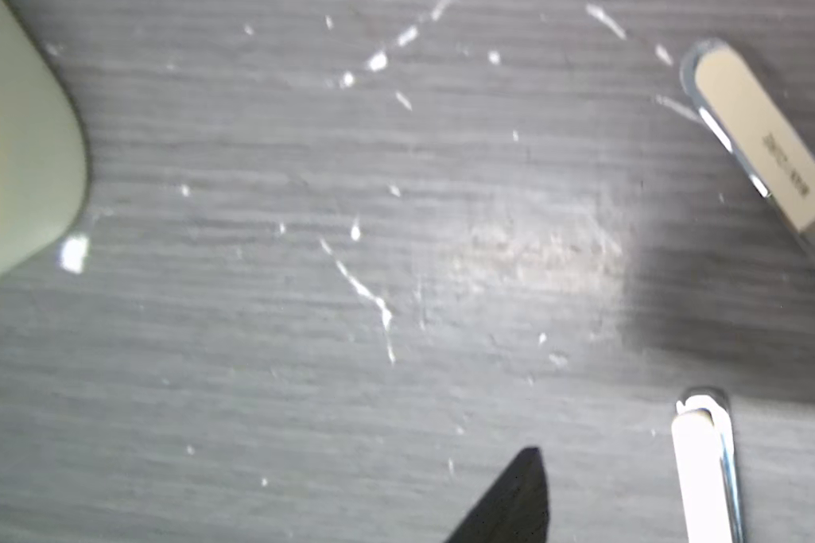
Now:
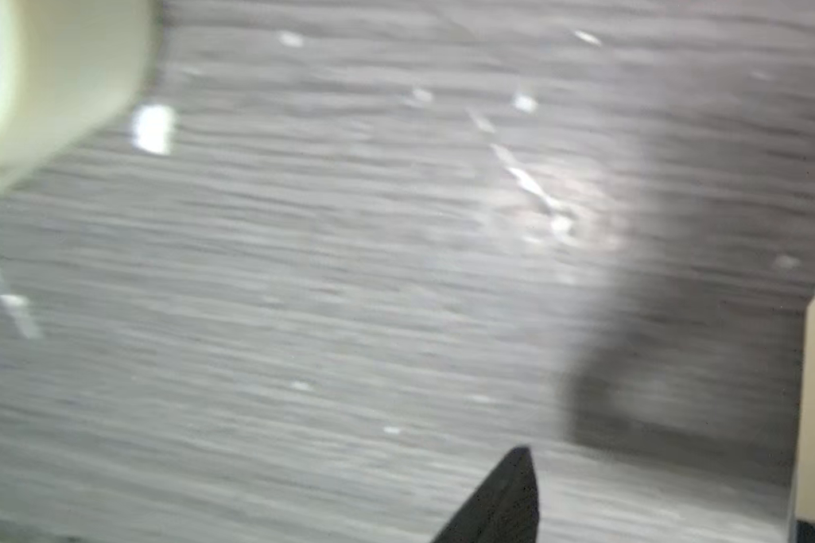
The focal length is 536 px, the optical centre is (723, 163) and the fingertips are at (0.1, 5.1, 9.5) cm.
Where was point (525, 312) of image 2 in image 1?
[364, 382]
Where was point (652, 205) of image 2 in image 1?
[448, 302]
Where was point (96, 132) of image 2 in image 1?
[32, 257]
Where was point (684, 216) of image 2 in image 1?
[470, 309]
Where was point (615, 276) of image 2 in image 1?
[425, 354]
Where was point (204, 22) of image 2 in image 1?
[119, 178]
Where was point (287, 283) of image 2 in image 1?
[179, 368]
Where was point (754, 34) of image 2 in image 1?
[502, 189]
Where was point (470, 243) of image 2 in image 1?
[320, 333]
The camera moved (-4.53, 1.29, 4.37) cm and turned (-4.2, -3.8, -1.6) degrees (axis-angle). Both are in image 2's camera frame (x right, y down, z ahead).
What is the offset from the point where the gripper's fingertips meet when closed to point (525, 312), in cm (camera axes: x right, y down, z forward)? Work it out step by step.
In image 1: (364, 382)
Lens distortion: small
Corrected for the turn = (364, 382) rotated by (4.2, 3.8, 1.6) degrees = (417, 321)
Disparity in x = 417 - 525 = -108 px
Pixels from centre = 417 - 723 = -306 px
Depth = (focal length · move right - pixels from centre · move ahead) / disparity = (536 · (-4.53) - (-306) · 4.37) / (-108) = (-2428.08 - (-1337.22)) / (-108) = -1090.86 / (-108) = 10.1 cm
Right of the camera ≈ -3.7 cm
Down from the camera ≈ 2.6 cm
Offset = (right, down, depth) - fingertips = (-3.7, 2.6, 10.1) - (0.1, 5.1, 9.5) = (-3.8, -2.5, 0.6) cm
Would closing now pinch that exact spot? no
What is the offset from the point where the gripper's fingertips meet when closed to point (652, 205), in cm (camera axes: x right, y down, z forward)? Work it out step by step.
In image 1: (448, 302)
Lens distortion: small
Corrected for the turn = (448, 302) rotated by (4.2, 3.8, 1.6) degrees = (492, 250)
Disparity in x = 492 - 652 = -160 px
Pixels from centre = 492 - 723 = -231 px
Depth = (focal length · move right - pixels from centre · move ahead) / disparity = (536 · (-4.53) - (-231) · 4.37) / (-160) = (-2428.08 - (-1009.47)) / (-160) = -1418.61 / (-160) = 8.9 cm
Right of the camera = (x - centre x) · depth / focal length = (652 - 723) · 8.9 / 536 = -1.2 cm
Down from the camera = (y - centre y) · depth / focal length = (205 - 163) · 8.9 / 536 = 0.7 cm
Offset = (right, down, depth) - fingertips = (-1.2, 0.7, 8.9) - (0.1, 5.1, 9.5) = (-1.3, -4.4, -0.6) cm
Would closing now pinch that exact spot? no
